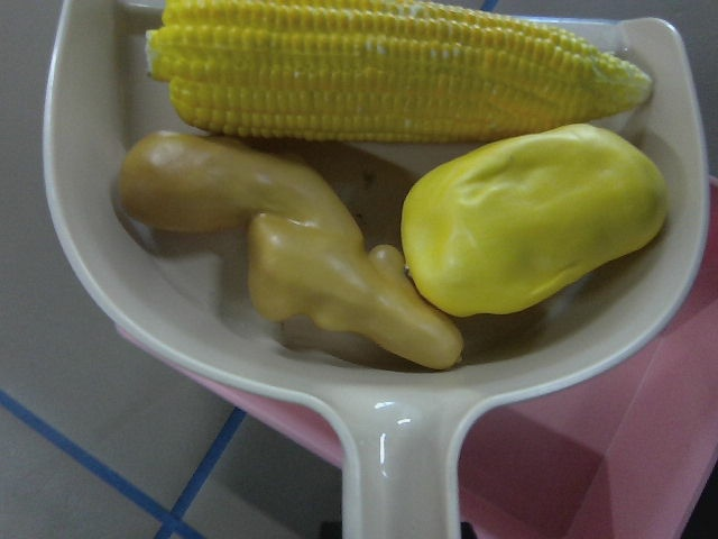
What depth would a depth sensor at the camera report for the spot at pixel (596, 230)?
Around 0.165 meters
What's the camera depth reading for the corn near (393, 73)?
Around 0.170 meters
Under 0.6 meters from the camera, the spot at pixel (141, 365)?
Yes
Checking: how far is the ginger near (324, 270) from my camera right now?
Around 0.172 meters
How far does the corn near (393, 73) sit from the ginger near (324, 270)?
Around 0.068 meters
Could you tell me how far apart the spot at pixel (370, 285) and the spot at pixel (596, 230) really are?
Around 0.074 meters
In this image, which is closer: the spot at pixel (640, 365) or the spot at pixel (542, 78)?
The spot at pixel (542, 78)
